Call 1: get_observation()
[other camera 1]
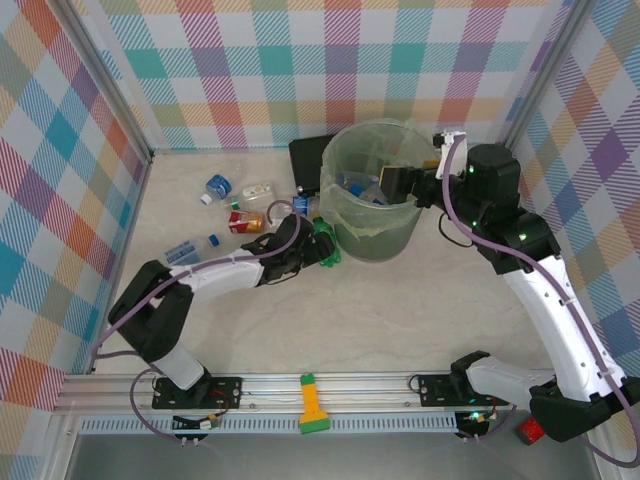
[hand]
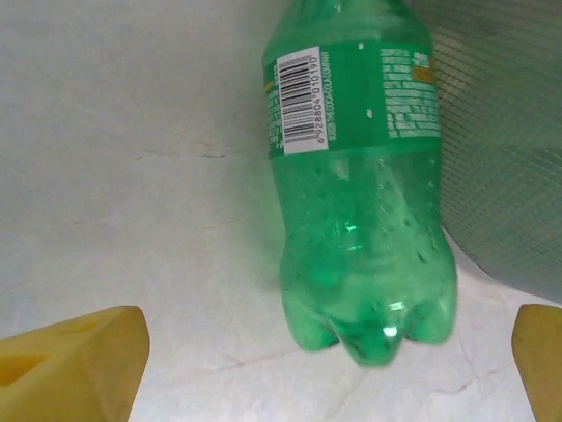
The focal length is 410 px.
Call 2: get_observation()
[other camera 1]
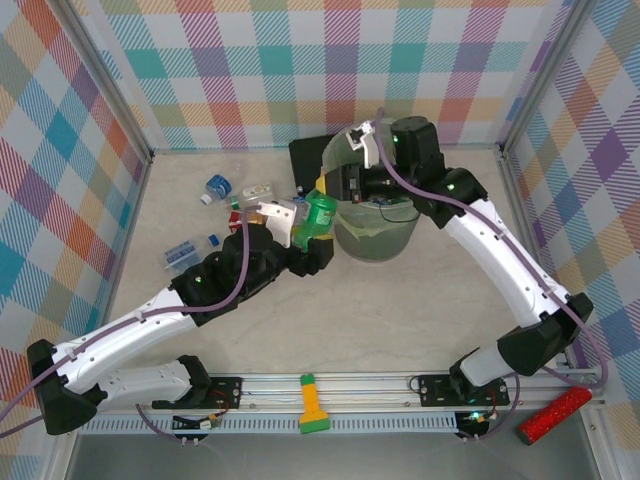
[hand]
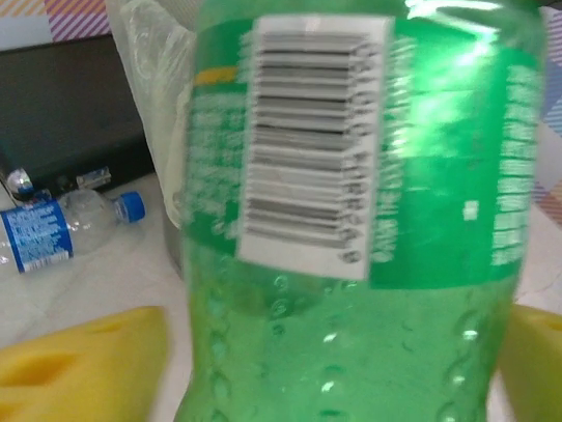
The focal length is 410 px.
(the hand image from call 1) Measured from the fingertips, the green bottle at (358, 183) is 0.047 m away.
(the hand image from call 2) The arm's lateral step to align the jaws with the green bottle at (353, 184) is 0.004 m to the right.
